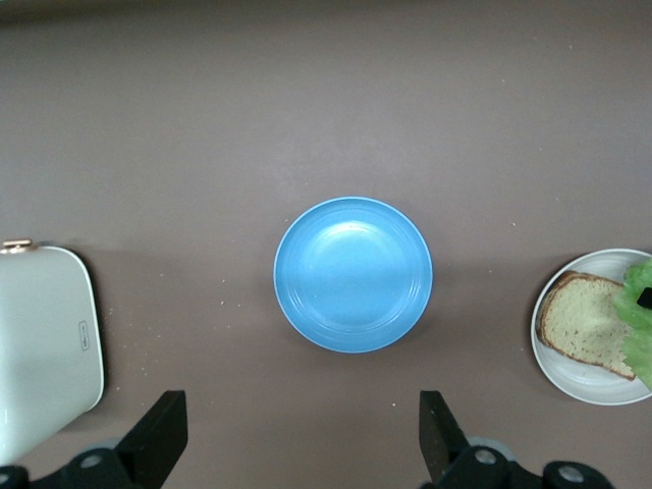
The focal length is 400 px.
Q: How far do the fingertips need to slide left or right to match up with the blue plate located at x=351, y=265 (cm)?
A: right by 3.9
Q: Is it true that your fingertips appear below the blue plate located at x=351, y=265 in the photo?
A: yes
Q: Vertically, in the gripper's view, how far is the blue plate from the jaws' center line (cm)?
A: up by 1.1
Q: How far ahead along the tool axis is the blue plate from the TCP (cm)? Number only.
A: 34.9
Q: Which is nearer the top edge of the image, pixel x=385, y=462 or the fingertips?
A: the fingertips
